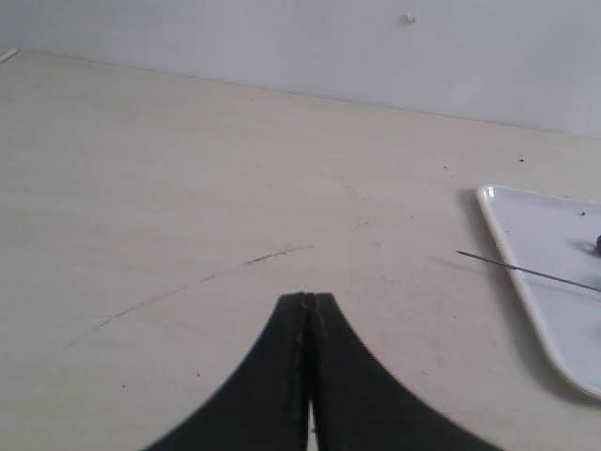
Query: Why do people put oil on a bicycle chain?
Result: Oil reduces friction and helps keep the chain from wearing out or rusting.
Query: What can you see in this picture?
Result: A marked tabletop, a pale tray, a thin dark stick-like object and dark gripper jaws.
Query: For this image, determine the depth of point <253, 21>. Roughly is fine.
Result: Approximately 60 cm.
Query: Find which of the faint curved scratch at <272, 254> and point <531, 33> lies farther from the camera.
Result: Point <531, 33>.
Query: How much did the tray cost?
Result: I can't tell that from the photo.
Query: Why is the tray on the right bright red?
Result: It isn't red; it's whitish.
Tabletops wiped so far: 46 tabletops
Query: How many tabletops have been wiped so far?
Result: 46 tabletops
